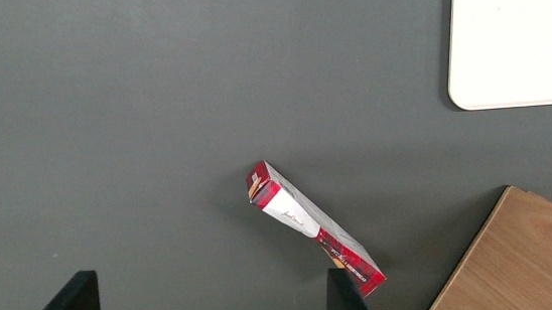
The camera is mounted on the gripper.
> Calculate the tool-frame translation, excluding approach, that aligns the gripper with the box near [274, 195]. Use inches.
Move 2.3 inches right and 2.3 inches down.
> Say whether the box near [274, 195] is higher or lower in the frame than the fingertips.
The box near [274, 195] is higher in the frame.
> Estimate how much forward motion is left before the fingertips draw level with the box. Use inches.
12.4 inches in the pointing direction.
